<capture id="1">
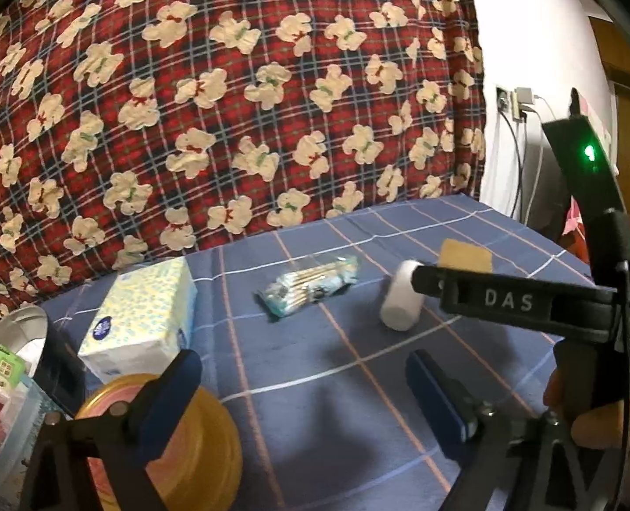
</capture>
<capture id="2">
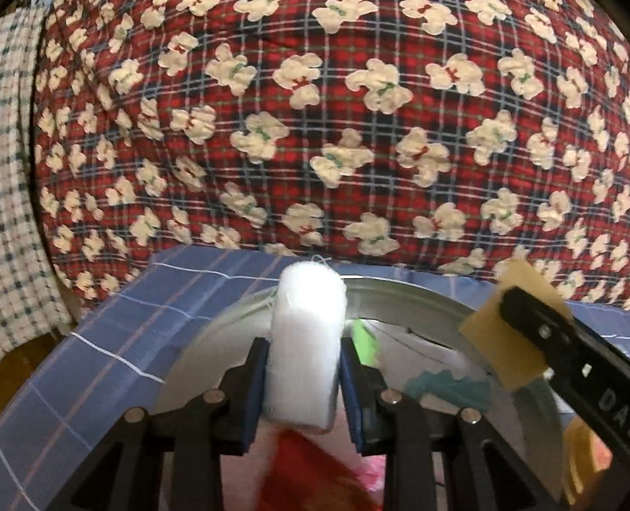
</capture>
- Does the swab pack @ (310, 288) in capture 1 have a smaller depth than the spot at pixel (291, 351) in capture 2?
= no
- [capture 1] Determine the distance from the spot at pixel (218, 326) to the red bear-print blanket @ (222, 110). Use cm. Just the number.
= 29.0
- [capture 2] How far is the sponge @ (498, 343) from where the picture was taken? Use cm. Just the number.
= 11.3
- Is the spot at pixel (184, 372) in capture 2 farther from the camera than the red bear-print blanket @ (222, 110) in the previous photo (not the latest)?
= no
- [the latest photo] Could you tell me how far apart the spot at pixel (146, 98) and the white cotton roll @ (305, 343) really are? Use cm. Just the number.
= 42.7
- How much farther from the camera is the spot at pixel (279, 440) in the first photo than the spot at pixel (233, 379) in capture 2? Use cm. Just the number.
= 5.7
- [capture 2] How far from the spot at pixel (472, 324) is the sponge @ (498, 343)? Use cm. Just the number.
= 2.0
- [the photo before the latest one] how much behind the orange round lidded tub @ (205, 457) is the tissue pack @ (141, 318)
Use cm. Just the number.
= 8.5
